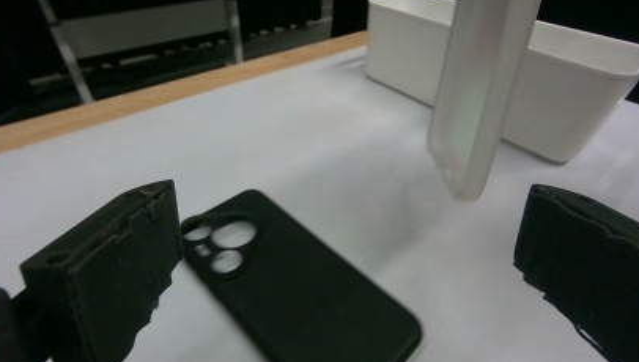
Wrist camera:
Point x=336, y=197: more than 20 centimetres from the lens or not? -> Yes
Is the black phone case at x=298, y=298 nearer to the camera than point x=101, y=118, or the other way round? -> The black phone case at x=298, y=298
Point x=619, y=132 — depth? -> Approx. 38.1 centimetres
For my depth test, please say which of point x=93, y=25 and point x=575, y=128 is the farther object. -> Point x=93, y=25
Distance of point x=458, y=240 from camera < 40 centimetres? -> Yes
Length of the straight line joining the long white bin at x=551, y=81 and the black phone case at x=298, y=298? -> Approx. 28.1 centimetres
please estimate depth for the long white bin at x=551, y=81 -> Approx. 29.6 centimetres
Determine whether point x=400, y=137 is located at a distance greater than 78 centimetres from the camera. -> No
